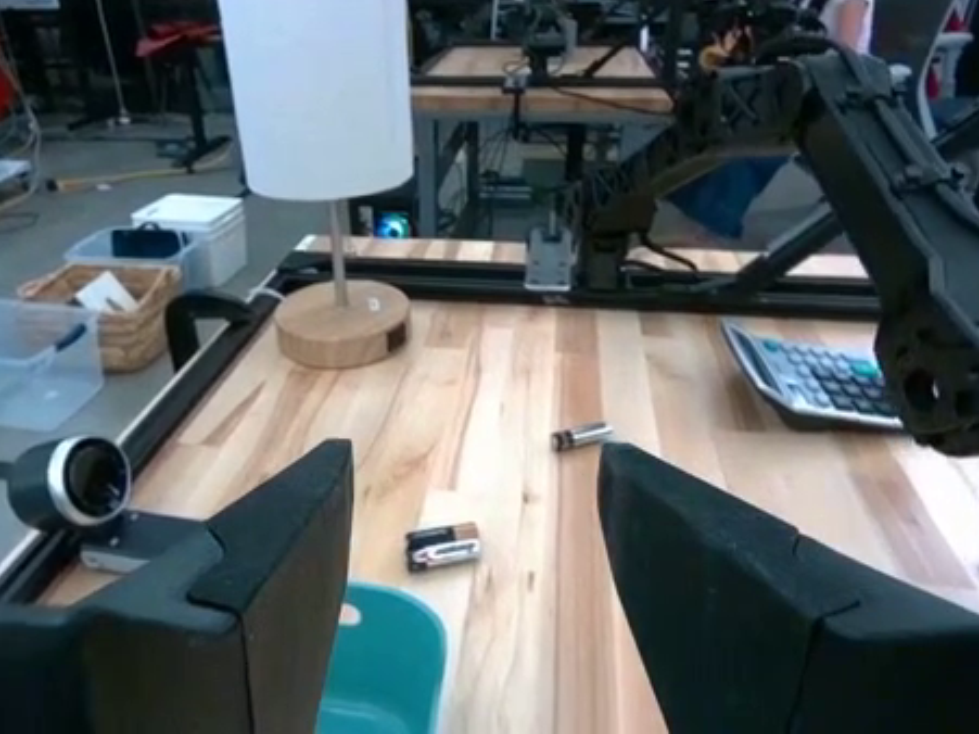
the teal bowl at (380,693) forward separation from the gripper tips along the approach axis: 0.18 m
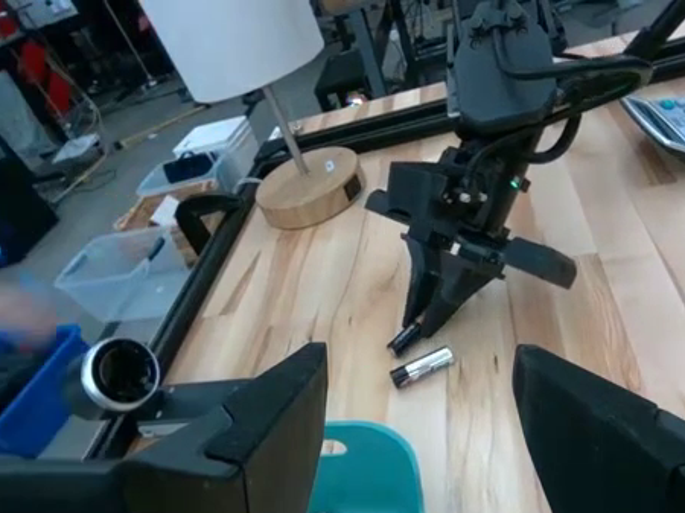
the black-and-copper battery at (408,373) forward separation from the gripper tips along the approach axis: 0.23 m
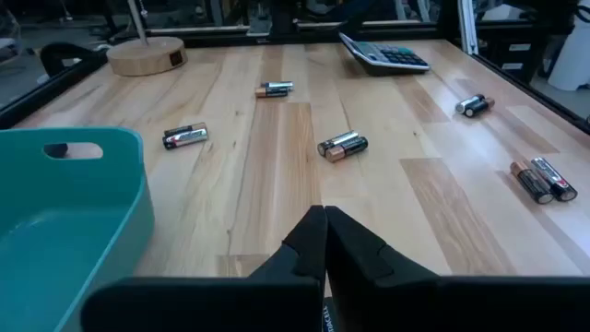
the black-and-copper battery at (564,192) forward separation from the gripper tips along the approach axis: 0.14 m
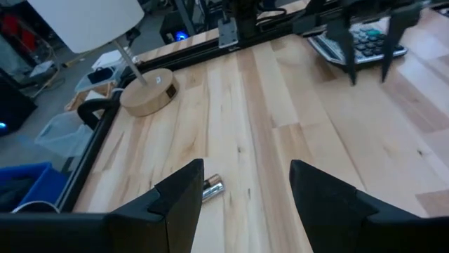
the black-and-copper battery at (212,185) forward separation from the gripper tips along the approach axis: 0.18 m
